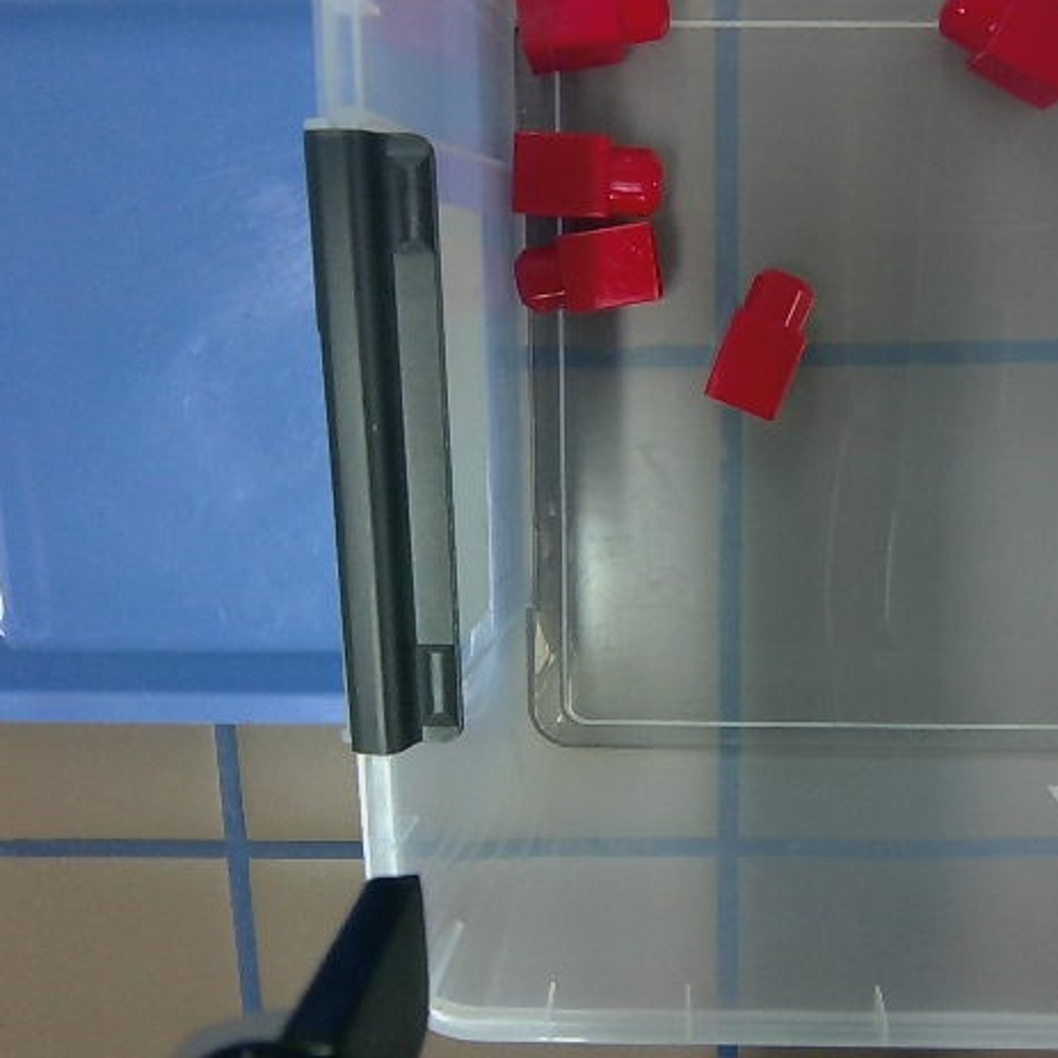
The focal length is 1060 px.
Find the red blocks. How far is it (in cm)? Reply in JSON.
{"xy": [764, 346], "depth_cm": 41.8}
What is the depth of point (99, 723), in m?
0.500
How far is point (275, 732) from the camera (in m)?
0.499
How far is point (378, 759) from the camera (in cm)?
31.6
